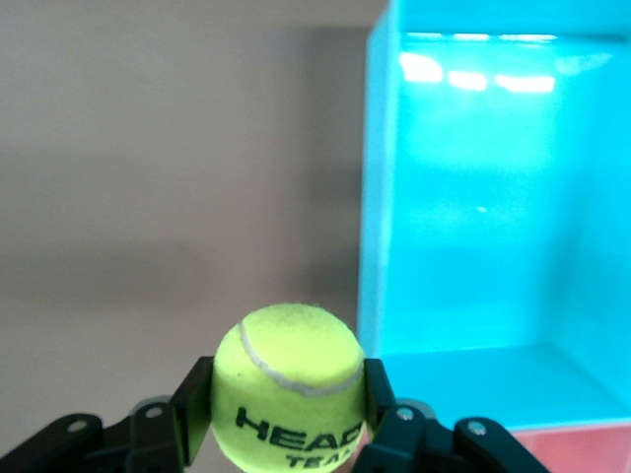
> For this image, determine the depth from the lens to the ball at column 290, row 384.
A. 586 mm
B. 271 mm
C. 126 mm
C
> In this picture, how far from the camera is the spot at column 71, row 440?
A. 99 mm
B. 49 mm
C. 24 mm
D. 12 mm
A
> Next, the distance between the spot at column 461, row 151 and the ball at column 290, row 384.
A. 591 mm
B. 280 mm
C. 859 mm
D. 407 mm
B
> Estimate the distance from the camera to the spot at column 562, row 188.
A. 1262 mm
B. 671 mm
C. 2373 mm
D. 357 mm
D
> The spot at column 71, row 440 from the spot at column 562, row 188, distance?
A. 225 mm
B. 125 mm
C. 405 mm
C
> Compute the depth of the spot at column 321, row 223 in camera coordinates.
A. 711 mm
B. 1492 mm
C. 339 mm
C
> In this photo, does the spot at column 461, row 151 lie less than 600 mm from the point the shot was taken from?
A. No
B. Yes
B
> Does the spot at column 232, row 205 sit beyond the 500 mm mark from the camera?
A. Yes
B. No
B
